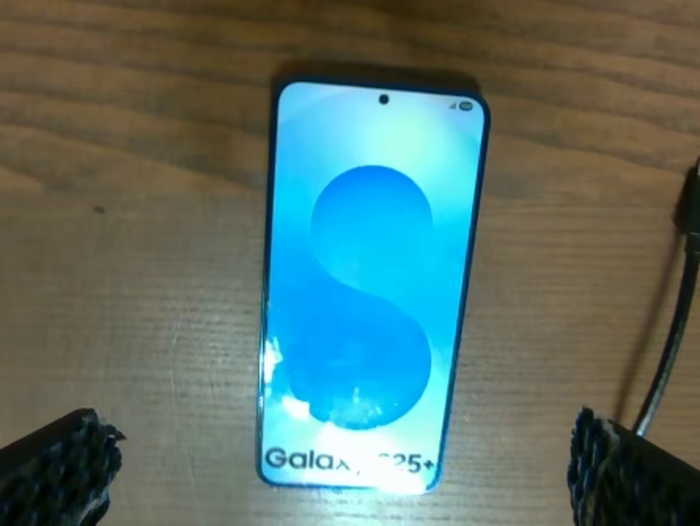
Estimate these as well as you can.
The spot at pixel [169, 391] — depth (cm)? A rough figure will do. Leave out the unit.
20
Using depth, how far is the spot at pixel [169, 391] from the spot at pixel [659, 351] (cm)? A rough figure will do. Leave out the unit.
20
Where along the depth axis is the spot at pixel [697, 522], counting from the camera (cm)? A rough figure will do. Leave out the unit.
7
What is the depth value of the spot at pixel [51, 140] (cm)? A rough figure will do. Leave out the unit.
18
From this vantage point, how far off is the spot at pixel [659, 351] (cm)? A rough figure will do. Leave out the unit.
21
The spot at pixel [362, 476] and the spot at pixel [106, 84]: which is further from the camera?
spot at pixel [362, 476]
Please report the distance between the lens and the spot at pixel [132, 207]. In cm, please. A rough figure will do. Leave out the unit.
18
